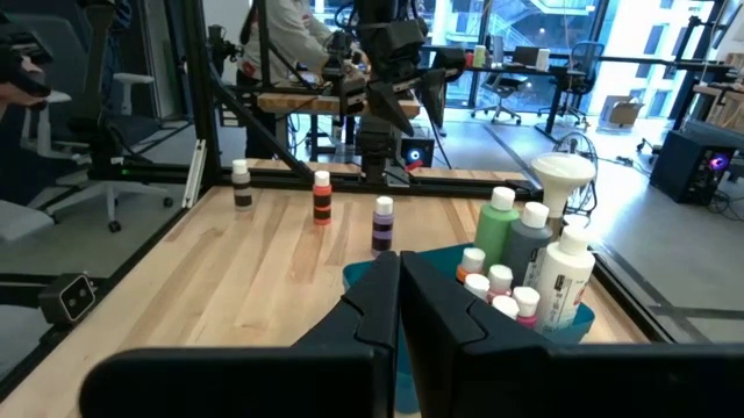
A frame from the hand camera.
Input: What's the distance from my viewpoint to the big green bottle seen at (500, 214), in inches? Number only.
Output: 18.9
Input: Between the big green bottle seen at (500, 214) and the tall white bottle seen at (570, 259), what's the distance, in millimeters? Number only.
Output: 107
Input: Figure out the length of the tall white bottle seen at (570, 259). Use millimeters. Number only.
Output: 117
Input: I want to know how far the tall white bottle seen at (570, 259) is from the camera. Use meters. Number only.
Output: 0.394
